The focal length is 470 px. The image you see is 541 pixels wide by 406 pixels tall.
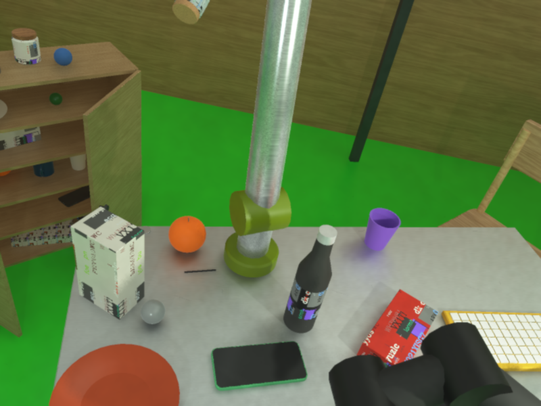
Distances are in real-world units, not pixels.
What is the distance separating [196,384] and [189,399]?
0.027 metres

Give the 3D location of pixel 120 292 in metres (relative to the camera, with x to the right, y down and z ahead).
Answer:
(-0.252, 0.151, 0.785)

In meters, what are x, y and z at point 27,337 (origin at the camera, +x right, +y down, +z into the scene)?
(-0.819, 0.454, 1.571)

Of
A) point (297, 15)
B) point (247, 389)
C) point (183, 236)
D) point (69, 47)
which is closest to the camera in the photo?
point (297, 15)

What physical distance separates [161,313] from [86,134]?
2.571ft

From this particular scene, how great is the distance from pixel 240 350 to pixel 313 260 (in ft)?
0.670

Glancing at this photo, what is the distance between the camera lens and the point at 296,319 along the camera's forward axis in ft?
2.772

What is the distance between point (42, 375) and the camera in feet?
4.861

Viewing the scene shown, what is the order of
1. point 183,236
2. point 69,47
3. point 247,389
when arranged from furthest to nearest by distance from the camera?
point 69,47
point 183,236
point 247,389

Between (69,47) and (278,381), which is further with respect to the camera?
(69,47)

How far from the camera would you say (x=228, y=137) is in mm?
2783

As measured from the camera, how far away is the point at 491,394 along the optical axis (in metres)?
0.526

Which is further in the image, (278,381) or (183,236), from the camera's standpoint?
(183,236)

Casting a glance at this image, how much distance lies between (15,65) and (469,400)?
1.575 metres

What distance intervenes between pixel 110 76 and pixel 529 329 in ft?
5.365

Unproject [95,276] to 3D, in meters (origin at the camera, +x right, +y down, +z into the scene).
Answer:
(-0.295, 0.124, 0.787)

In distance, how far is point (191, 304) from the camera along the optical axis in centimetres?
87.6

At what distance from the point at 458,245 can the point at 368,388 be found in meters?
0.699

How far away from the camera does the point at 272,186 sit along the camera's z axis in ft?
2.775

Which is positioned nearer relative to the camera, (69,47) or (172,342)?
(172,342)

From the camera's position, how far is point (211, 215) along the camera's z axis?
2210 mm

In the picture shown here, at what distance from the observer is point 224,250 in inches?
37.99

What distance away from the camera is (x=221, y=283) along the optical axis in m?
0.927
